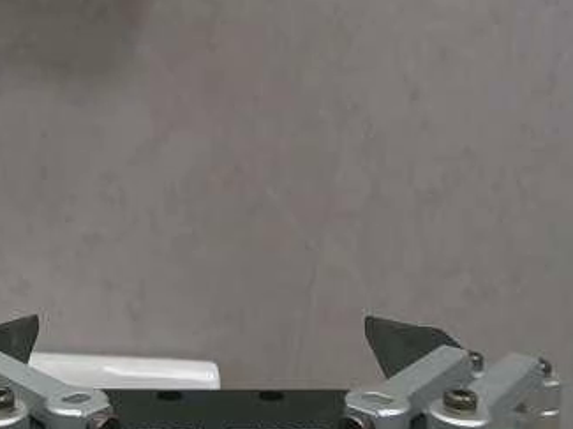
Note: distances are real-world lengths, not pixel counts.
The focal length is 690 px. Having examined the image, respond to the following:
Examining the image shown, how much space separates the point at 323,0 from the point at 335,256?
0.225m

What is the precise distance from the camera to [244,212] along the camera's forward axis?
0.595 metres

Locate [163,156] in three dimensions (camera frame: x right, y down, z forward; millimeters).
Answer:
(-101, -47, 556)

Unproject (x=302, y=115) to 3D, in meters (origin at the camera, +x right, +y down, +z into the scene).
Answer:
(0.012, -0.081, 0.575)

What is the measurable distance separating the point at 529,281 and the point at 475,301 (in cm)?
5.3

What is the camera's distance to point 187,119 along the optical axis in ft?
1.802

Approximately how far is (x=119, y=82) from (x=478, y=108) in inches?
11.93

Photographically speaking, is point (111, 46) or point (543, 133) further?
point (543, 133)

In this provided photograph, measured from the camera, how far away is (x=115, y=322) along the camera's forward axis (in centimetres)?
60.3

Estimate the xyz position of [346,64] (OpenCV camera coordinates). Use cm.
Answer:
(4.7, -12.1, 56.8)

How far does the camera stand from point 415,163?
2.028 feet

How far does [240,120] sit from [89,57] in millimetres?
132

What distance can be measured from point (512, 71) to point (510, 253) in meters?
0.169

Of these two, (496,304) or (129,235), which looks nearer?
(129,235)

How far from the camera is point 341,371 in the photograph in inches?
27.10

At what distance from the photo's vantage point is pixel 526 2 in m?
0.588

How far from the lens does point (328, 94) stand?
1.883ft

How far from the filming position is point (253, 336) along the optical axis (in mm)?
647

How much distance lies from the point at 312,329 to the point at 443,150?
19.9 cm

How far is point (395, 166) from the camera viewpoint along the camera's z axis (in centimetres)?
61.4
